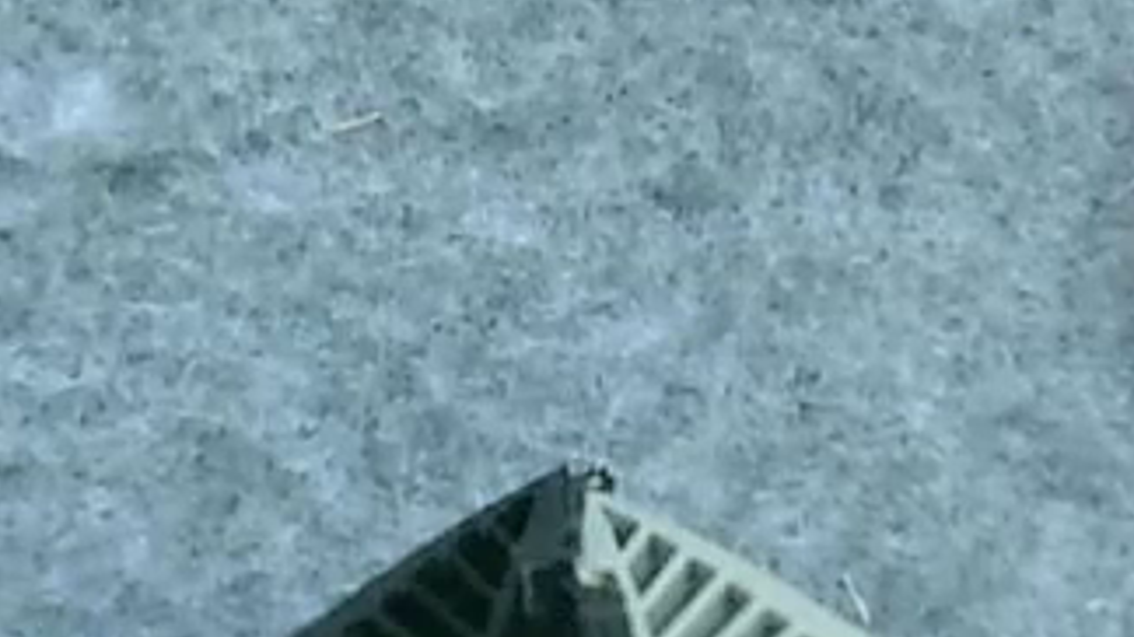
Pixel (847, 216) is zero centimetres above the tabletop.
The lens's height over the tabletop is thirteen centimetres.
